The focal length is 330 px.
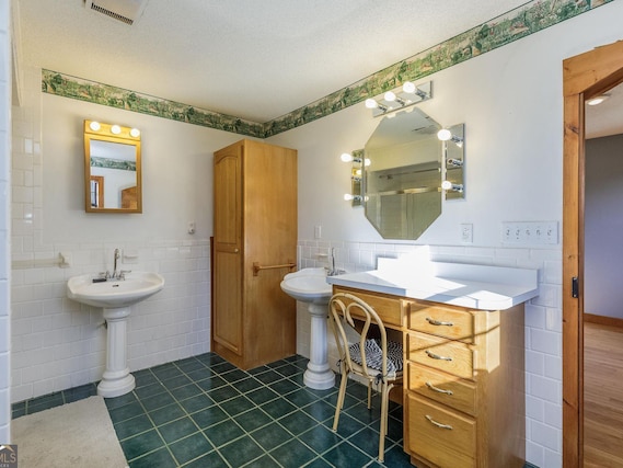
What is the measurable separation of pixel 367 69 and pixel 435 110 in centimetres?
63

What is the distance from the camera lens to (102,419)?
6.65 feet

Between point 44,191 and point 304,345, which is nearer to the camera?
point 44,191

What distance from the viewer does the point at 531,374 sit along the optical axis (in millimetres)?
1746

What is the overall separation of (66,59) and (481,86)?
272 centimetres

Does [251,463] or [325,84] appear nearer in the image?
[251,463]

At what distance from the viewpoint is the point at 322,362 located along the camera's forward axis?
2.59m

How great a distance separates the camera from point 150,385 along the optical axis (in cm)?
251

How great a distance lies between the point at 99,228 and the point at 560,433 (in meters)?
3.23

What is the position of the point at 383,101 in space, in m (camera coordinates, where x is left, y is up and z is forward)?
(-0.53, 0.98, 2.44)

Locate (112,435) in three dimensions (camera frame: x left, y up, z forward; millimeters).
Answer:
(1178, -1189, 1872)

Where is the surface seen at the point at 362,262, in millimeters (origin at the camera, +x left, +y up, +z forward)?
(-404, -226, 2606)

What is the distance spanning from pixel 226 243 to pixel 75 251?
1.17 metres

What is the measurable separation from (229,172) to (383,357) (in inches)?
80.7

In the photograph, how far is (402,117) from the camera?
7.70 feet

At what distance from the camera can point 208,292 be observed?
10.4 ft

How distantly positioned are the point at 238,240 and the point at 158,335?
1.13 metres

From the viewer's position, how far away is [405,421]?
1.74 metres

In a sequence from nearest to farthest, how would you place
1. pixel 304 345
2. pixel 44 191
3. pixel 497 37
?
pixel 497 37, pixel 44 191, pixel 304 345

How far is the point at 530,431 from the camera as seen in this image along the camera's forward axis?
5.71 feet

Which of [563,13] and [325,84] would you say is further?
[325,84]

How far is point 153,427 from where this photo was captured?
197cm

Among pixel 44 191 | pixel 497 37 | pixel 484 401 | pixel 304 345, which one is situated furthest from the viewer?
pixel 304 345
